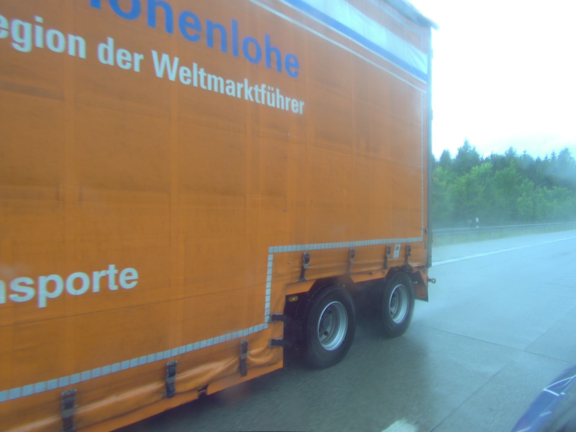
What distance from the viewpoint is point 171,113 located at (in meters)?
2.29

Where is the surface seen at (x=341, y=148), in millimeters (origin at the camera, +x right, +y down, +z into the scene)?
(506, -621, 3456)

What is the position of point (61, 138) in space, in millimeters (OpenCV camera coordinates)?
(-1251, -413, 1902)

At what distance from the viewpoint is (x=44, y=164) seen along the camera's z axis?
1.84 metres

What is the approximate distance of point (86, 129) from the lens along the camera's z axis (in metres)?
1.98

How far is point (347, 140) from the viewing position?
3515mm

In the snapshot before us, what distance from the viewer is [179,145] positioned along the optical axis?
234cm

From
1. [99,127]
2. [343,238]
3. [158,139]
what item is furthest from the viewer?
[343,238]

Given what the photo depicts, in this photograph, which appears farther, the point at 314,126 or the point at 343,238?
the point at 343,238

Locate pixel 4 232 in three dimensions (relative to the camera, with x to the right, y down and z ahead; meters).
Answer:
(-1.41, 0.08, 1.71)

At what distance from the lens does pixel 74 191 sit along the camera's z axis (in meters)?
1.94

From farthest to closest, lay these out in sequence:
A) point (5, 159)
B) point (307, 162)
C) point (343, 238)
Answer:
1. point (343, 238)
2. point (307, 162)
3. point (5, 159)

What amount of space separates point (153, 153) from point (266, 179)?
0.94 metres

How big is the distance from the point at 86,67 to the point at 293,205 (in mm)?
1775

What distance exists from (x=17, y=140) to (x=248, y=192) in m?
1.46

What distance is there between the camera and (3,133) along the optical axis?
171cm

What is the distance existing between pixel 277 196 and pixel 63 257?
1588mm

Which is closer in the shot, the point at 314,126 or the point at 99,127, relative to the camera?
the point at 99,127

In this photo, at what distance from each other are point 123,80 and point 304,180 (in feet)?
5.25

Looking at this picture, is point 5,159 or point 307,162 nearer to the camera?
point 5,159

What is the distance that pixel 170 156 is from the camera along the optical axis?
2.31 m

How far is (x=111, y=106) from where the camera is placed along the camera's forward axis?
6.72 ft

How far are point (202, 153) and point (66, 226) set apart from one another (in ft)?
3.17
